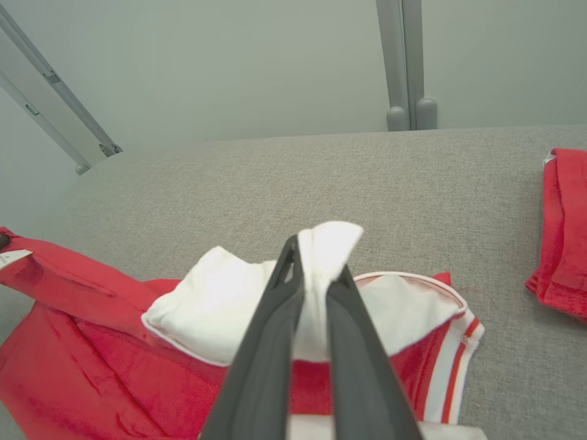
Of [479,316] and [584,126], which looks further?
[584,126]

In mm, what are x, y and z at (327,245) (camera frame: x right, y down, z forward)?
(10, 8, 90)

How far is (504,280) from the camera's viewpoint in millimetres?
180

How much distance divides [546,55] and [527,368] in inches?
20.61

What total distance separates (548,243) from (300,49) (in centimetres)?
55.9

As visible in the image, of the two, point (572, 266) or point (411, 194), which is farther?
point (411, 194)

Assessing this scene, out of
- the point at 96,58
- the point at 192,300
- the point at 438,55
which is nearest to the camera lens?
the point at 192,300

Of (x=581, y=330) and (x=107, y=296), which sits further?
(x=107, y=296)

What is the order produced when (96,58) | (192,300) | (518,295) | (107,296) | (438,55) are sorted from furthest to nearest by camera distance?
1. (96,58)
2. (438,55)
3. (107,296)
4. (518,295)
5. (192,300)

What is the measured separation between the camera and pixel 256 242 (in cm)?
27.5

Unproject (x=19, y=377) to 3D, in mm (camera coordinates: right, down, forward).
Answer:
(-242, 140, 257)

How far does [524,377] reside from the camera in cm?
14.6

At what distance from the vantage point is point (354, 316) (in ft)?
0.231

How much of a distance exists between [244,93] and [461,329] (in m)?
0.665

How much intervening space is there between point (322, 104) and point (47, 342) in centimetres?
59.6

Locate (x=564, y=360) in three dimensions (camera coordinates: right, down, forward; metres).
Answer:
(0.138, 0.071, 0.144)

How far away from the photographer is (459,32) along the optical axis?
468 mm

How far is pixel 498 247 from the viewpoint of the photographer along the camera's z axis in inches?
7.66

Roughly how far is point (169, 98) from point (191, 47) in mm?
170

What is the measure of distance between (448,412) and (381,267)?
3.63 inches

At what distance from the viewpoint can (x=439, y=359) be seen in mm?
164

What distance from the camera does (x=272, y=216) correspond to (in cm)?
29.4

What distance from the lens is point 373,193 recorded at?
0.880 feet
